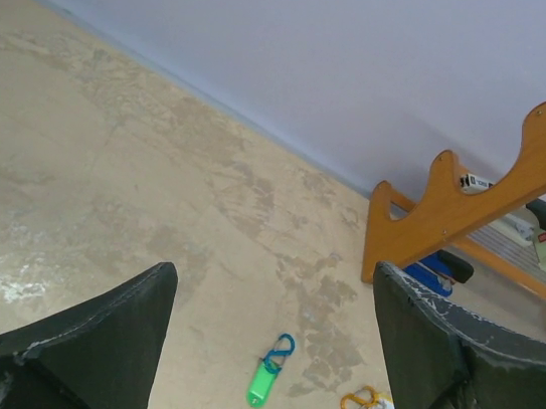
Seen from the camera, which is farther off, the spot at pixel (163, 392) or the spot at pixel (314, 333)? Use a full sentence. Of the spot at pixel (163, 392) and the spot at pixel (314, 333), the one with the larger depth is the spot at pixel (314, 333).
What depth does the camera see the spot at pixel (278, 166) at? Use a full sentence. From the viewpoint of this photo, the spot at pixel (278, 166) is 23.3 inches away.
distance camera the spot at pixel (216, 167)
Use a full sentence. The range from the camera to the spot at pixel (216, 167) is 21.0 inches.
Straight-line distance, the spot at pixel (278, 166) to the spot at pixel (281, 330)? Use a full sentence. Measured in 3D, the distance from the spot at pixel (278, 166) to the spot at pixel (281, 330) is 9.6 inches.
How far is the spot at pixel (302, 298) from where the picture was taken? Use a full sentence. The distance from the camera to the spot at pixel (302, 298) is 19.3 inches.
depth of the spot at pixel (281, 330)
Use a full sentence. The spot at pixel (281, 330) appears at a camera distance of 18.0 inches.
